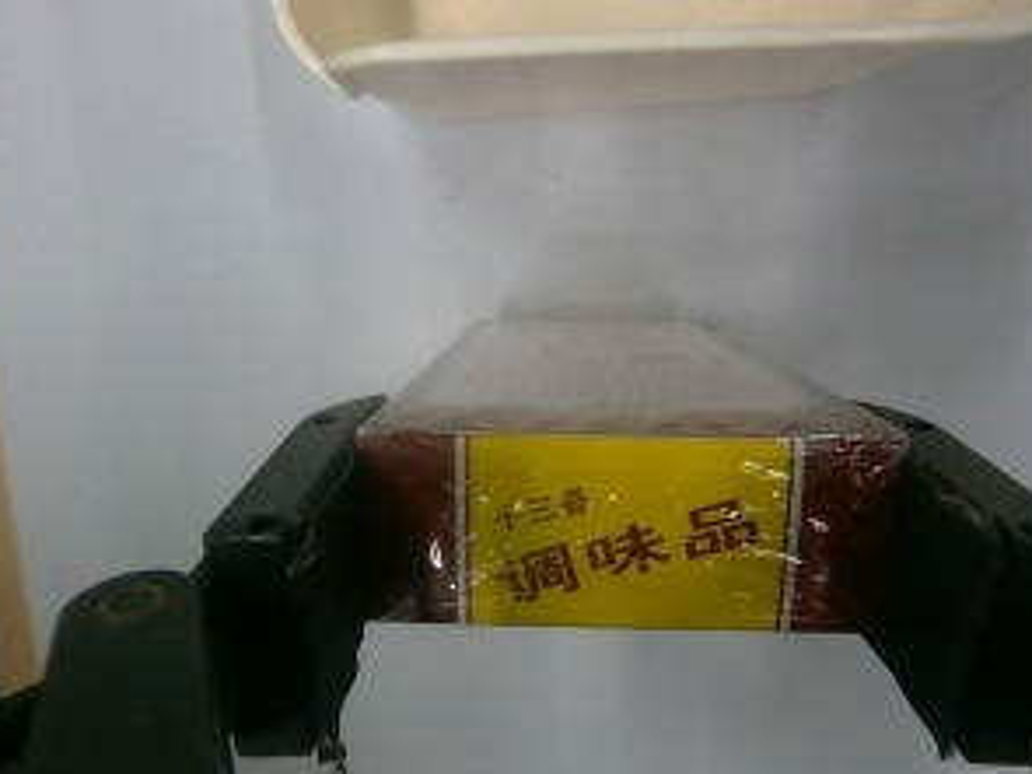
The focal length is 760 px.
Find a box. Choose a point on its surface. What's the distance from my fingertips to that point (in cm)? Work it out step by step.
Where the fingertips would meet: at (594, 464), depth ≈ 11.2 cm
Box: at (624, 481), depth ≈ 7.0 cm
Ahead = object depth − fingertip depth = 7.0 − 11.2 = -4.2 cm
Right of the fingertips ≈ -0.1 cm
Down from the fingertips ≈ -0.1 cm
Total distance = √(ahead² + right² + down²) = √((-4.2)² + (-0.1)² + (-0.1)²) = 4.2 cm
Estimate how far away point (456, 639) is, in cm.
23.6
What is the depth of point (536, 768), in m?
0.244
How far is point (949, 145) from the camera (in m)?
0.195
